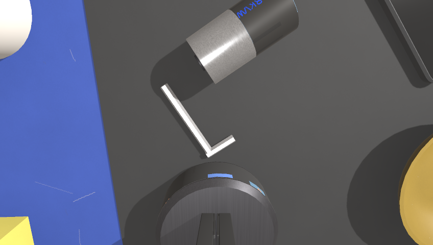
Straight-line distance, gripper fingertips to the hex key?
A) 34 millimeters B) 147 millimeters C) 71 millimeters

C

